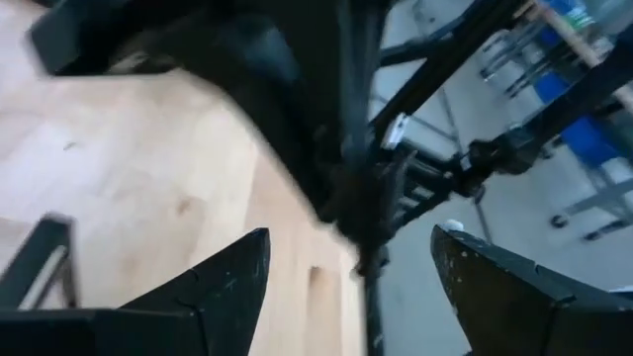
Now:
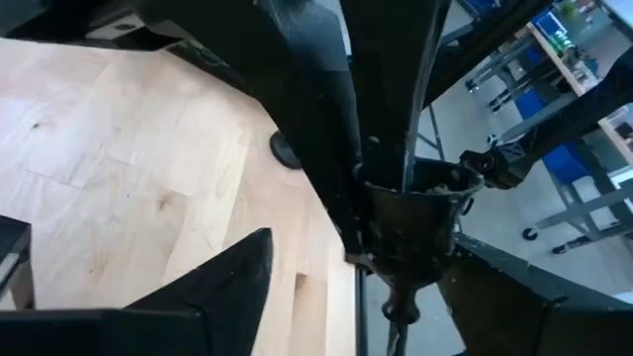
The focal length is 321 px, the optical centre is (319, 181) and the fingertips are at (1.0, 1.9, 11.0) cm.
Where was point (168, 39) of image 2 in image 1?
[168, 66]
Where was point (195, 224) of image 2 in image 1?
[213, 226]
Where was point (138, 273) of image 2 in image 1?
[165, 270]
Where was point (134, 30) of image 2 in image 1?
[141, 61]
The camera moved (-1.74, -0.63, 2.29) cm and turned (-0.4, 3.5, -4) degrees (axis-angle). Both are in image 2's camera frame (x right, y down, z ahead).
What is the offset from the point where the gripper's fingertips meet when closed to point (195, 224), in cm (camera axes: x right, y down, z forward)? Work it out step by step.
Match in image 1: (213, 226)
Lens distortion: small
With the camera's turn undone = (213, 226) rotated by (0.4, -3.5, 4) degrees = (188, 216)
Parallax in y = 216 - 224 = -8 px, too small to triangulate
Depth by eye ≈ 33.5 cm
Right of the camera = (x - centre x) × depth / focal length = (195 - 319) × 33.5 / 321 = -12.9 cm
Down from the camera = (y - centre y) × depth / focal length = (224 - 181) × 33.5 / 321 = 4.5 cm
From the fingertips = (right, down, depth) - fingertips = (-12.9, 4.5, 33.5) - (1.0, 1.9, 11.0) = (-13.9, 2.6, 22.5) cm
Would the fingertips close on that exact spot? no
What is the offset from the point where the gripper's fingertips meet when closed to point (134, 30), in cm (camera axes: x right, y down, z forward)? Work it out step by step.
Match in image 1: (141, 61)
Lens distortion: small, but the parallax is too slight for a reliable depth
Depth by eye ≈ 11.4 cm
Right of the camera = (x - centre x) × depth / focal length = (134 - 319) × 11.4 / 321 = -6.6 cm
Down from the camera = (y - centre y) × depth / focal length = (30 - 181) × 11.4 / 321 = -5.4 cm
From the fingertips = (right, down, depth) - fingertips = (-6.6, -5.4, 11.4) - (1.0, 1.9, 11.0) = (-7.6, -7.3, 0.4) cm
Would the fingertips close on that exact spot? no
